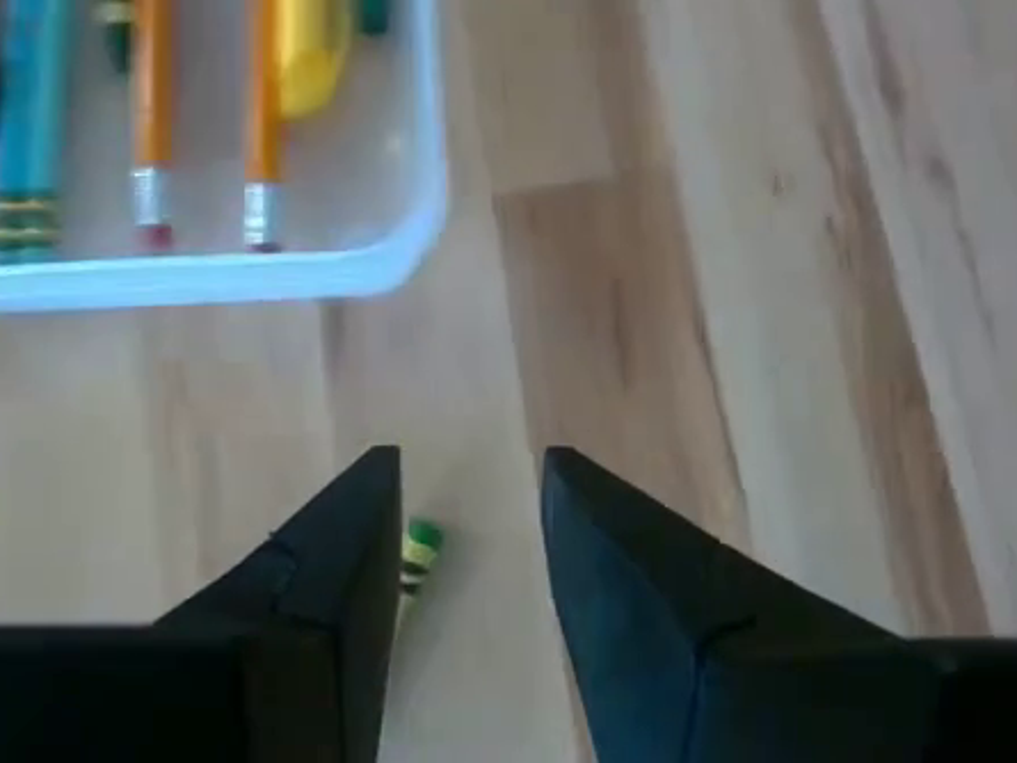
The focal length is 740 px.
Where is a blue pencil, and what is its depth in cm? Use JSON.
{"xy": [21, 236], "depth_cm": 17.4}
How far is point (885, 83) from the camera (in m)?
0.18
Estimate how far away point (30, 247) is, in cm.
17.4
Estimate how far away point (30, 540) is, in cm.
16.7
